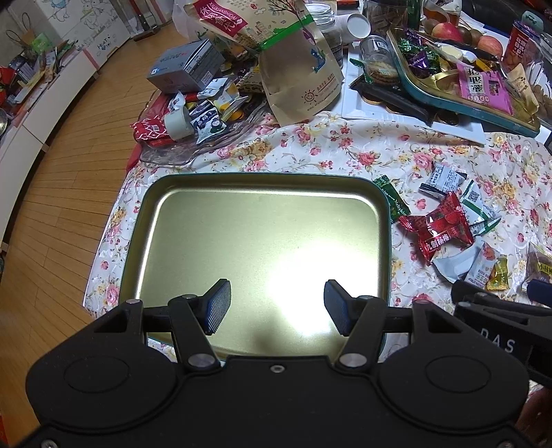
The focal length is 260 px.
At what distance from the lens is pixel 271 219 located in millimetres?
299

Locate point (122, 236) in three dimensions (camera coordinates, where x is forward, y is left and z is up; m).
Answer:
(0.321, 0.223, -0.017)

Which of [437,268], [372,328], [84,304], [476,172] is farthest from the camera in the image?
[84,304]

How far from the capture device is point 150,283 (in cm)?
29.5

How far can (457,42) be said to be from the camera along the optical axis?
11.00 inches

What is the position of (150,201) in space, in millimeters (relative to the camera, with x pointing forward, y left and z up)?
(322, 175, 32)

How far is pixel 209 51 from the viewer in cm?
33.3

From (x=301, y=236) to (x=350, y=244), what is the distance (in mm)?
55

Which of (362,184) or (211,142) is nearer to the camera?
(362,184)

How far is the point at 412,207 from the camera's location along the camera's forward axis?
0.902 feet

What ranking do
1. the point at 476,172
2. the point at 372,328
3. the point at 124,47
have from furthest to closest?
the point at 124,47 > the point at 476,172 > the point at 372,328

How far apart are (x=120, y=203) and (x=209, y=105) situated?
0.21m

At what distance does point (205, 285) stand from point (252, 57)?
15.93 inches

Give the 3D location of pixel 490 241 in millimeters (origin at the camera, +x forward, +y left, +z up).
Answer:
(238, -261, -21)

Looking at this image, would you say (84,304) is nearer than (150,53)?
Yes

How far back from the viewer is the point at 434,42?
29.6 cm

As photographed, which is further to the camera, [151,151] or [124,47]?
[124,47]

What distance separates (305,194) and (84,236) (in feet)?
2.87

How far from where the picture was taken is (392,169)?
298mm

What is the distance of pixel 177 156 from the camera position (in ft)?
1.08

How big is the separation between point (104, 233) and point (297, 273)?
30.5 cm

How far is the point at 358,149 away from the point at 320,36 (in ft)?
0.64

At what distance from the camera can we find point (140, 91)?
1.05 meters
